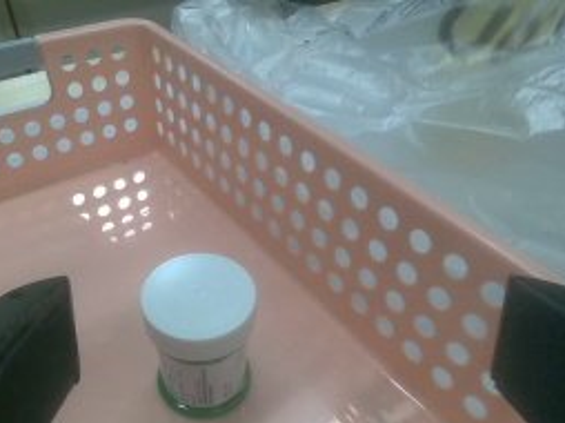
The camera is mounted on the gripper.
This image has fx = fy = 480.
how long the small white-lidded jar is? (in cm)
6.5 centimeters
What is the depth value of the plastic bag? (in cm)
34.7 centimeters
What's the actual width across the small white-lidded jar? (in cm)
3.3 centimeters
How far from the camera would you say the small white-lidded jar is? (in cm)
16.9 centimeters
